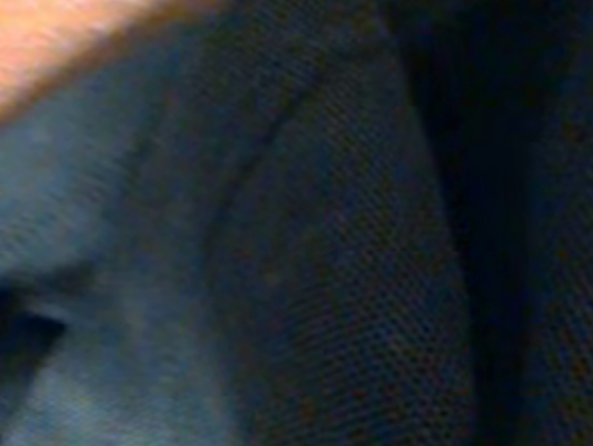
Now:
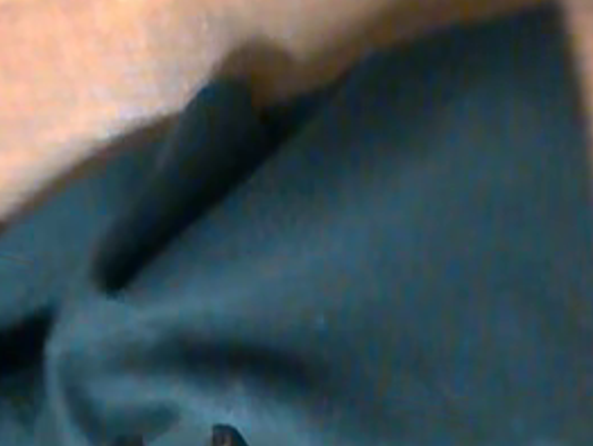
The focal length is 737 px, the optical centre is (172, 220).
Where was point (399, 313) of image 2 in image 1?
hidden
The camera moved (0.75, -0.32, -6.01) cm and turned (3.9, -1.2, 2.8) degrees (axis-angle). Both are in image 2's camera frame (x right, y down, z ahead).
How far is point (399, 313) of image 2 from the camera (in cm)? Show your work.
Same point in image 1: hidden, so can't triangulate
Depth by eye ≈ 17.6 cm
